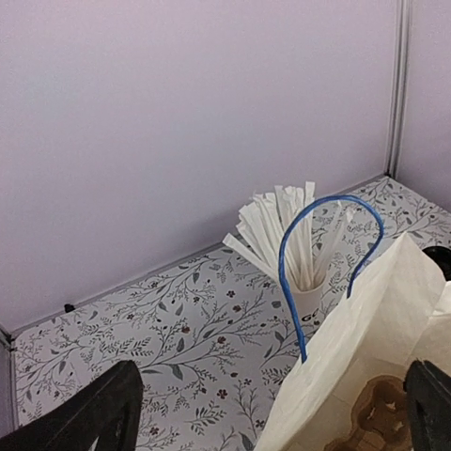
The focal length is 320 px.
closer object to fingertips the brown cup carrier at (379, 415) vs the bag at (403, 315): The bag
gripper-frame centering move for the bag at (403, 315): Right: 16.1 cm / down: 17.3 cm
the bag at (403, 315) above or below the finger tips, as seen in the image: Above
